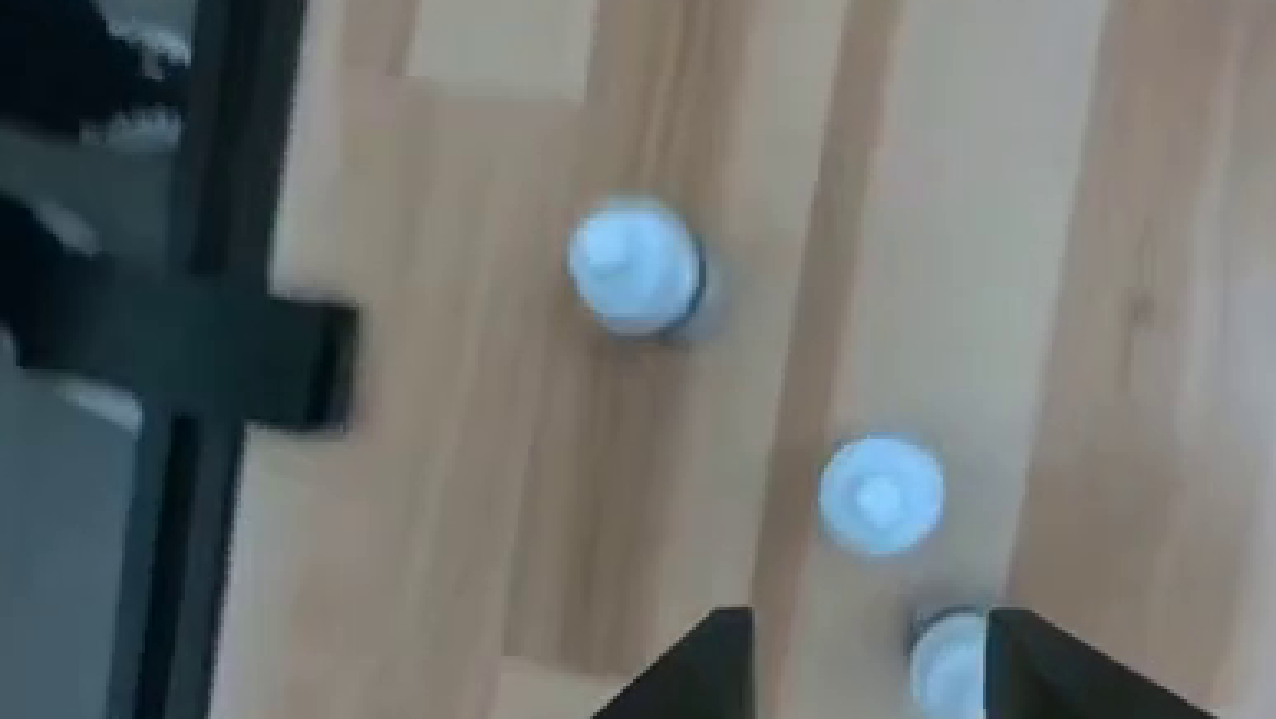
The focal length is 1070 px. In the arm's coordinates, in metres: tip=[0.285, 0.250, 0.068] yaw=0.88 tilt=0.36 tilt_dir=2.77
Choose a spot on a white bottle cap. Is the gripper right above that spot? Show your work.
White bottle cap: at (951, 641)
Going straight down, the gripper lands at: (882, 564)
Gap right in the picture: about 0.010 m
Gap up in the picture: about -0.007 m
Picture right, in the arm's axes = (cos(yaw), sin(yaw)) = (cos(0.88), sin(0.88)) = (0.637, 0.771)
Picture up, in the arm's axes = (-sin(yaw), cos(yaw)) = (-0.771, 0.637)
Move = gap right * picture right + gap up * picture up = 0.010 * (0.637, 0.771) + (-0.007) * (-0.771, 0.637) = (0.012, 0.003) m
Target = tip + move = (0.285, 0.250) + (0.012, 0.003) = (0.297, 0.253) m
Distance to move = sqrt(0.012^2 + 0.003^2) = 0.012 m
Lined up (within 0.02 m)? 0.012 < 0.02, so yes
